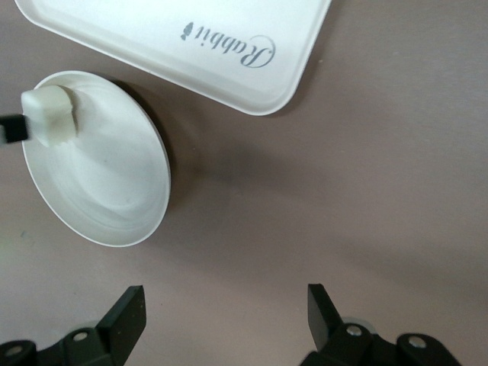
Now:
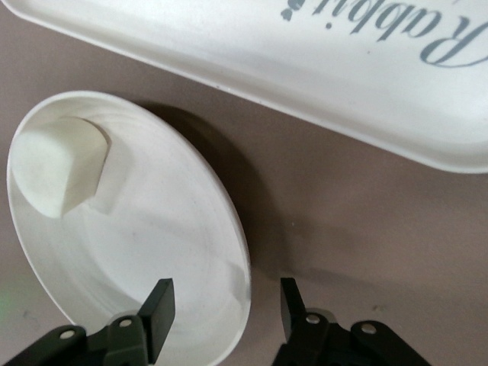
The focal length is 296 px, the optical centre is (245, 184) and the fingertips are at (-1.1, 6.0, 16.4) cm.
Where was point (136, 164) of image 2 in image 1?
[103, 115]
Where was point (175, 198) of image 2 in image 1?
[129, 136]
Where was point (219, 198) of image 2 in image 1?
[152, 132]
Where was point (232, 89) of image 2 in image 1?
[158, 74]
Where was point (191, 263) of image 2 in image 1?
[140, 177]
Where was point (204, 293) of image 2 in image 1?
[148, 195]
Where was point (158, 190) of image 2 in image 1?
[118, 131]
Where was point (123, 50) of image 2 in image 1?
[98, 49]
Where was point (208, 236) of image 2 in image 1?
[149, 159]
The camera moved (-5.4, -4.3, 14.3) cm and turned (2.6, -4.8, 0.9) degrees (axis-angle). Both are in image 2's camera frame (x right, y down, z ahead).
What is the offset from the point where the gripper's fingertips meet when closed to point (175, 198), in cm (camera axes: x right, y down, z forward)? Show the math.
In image 1: (129, 136)
Lens distortion: small
Without the rotation = (129, 136) rotated by (-2.6, 4.8, -0.9) degrees = (157, 152)
Shift in y = 152 - 198 = -46 px
Pixels from centre = 152 - 184 = -32 px
Depth = (focal length × move down - pixels from centre × move ahead) / shift = (296 × (-4.3) - (-32) × 14.3) / (-46) = (-1272.8 - (-457.6)) / (-46) = -815.2 / (-46) = 17.7 cm
Right of the camera = (x - centre x) × depth / focal length = (175 - 245) × 17.7 / 296 = -4.2 cm
Down from the camera = (y - centre y) × depth / focal length = (198 - 184) × 17.7 / 296 = 0.8 cm
Offset = (right, down, depth) - fingertips = (-4.2, 0.8, 17.7) - (-1.1, 6.0, 16.4) = (-3.1, -5.2, 1.3) cm
Would closing now pinch that exact spot? no
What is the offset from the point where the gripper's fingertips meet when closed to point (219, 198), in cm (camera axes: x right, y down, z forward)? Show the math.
In image 1: (152, 132)
Lens distortion: small
Without the rotation = (152, 132) rotated by (-2.6, 4.8, -0.9) degrees = (178, 148)
Shift in y = 148 - 198 = -50 px
Pixels from centre = 148 - 184 = -36 px
Depth = (focal length × move down - pixels from centre × move ahead) / shift = (296 × (-4.3) - (-36) × 14.3) / (-50) = (-1272.8 - (-514.8)) / (-50) = -758 / (-50) = 15.2 cm
Right of the camera = (x - centre x) × depth / focal length = (219 - 245) × 15.2 / 296 = -1.3 cm
Down from the camera = (y - centre y) × depth / focal length = (198 - 184) × 15.2 / 296 = 0.7 cm
Offset = (right, down, depth) - fingertips = (-1.3, 0.7, 15.2) - (-1.1, 6.0, 16.4) = (-0.2, -5.3, -1.2) cm
Would closing now pinch that exact spot? no
